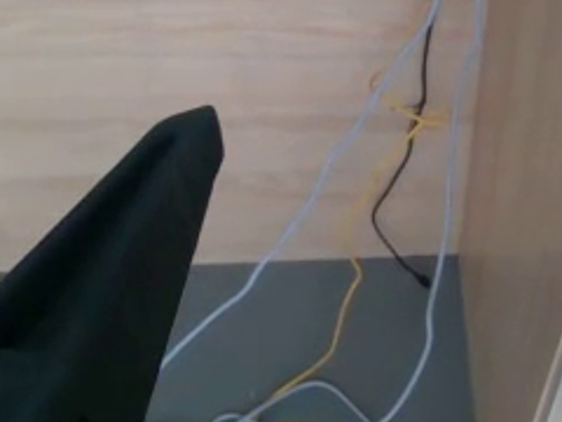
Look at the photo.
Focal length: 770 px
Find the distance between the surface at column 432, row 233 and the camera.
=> 119.9 cm from the camera.
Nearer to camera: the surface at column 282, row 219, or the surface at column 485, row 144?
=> The surface at column 485, row 144 is nearer.
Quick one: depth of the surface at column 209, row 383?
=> It's 116.9 cm away.
